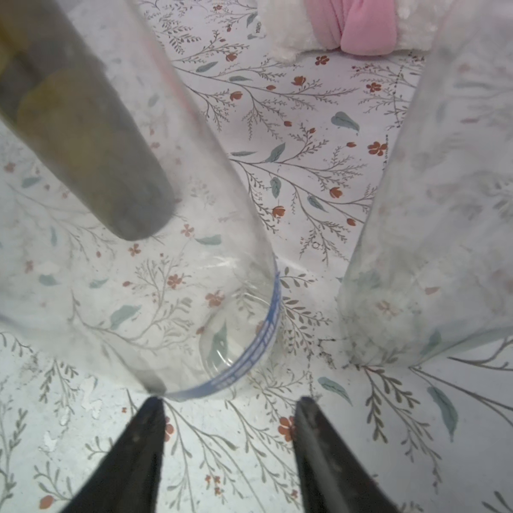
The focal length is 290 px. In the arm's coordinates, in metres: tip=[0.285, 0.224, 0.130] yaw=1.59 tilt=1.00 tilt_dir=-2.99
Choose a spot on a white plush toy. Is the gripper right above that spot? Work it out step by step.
White plush toy: pixel (367, 27)
Spot straight below the gripper: (266, 423)
Gap right in the image ≈ 0.122 m
Gap up in the image ≈ 0.307 m
Image right, in the arm's axes = (cos(yaw), sin(yaw)) = (cos(1.59), sin(1.59)) = (-0.019, 1.000)
Image up, in the arm's axes = (-sin(yaw), cos(yaw)) = (-1.000, -0.019)
Move = gap right × image right + gap up × image up = 0.122 × (-0.019, 1.000) + 0.307 × (-1.000, -0.019) = (-0.309, 0.116) m
Target = tip + move = (0.285, 0.224) + (-0.309, 0.116) = (-0.024, 0.340) m
Distance to move = √((-0.309)² + 0.116²) = 0.330 m
Lined up (within 0.02 m)? 0.330 ≥ 0.02, so no
